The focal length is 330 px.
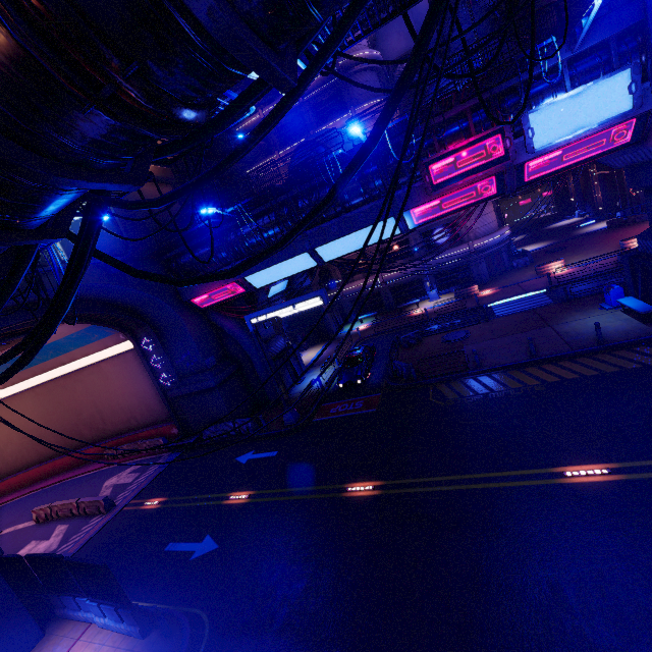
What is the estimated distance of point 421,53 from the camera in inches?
115

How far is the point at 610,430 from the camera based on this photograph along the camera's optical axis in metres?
11.2

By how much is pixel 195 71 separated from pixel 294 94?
1040mm

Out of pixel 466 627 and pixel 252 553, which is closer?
pixel 466 627

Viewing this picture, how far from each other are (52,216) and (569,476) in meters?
13.9

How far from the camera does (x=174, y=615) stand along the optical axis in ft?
34.3

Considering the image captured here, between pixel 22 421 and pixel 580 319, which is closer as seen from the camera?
pixel 580 319

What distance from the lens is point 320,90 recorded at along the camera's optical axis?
3559 centimetres

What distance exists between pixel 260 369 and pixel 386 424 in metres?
10.7

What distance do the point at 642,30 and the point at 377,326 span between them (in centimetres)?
2562

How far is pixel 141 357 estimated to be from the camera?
23578 millimetres

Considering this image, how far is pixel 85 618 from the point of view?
11.5 m

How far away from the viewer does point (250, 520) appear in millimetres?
13680

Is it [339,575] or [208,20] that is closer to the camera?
[208,20]

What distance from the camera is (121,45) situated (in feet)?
6.92

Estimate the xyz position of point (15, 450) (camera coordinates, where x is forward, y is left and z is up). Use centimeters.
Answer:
(2805, 2669, -1074)

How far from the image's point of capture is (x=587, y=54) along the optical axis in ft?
43.3

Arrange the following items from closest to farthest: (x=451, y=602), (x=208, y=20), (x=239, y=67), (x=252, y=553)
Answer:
(x=208, y=20)
(x=239, y=67)
(x=451, y=602)
(x=252, y=553)

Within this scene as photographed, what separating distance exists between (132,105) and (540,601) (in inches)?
447

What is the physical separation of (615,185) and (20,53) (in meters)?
55.8

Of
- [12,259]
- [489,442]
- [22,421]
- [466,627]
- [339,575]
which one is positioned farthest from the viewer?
[22,421]

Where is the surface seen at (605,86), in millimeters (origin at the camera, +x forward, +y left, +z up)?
(11992, -10287, 8826)

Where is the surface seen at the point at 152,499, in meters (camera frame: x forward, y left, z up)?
(18.27, 9.73, -9.73)
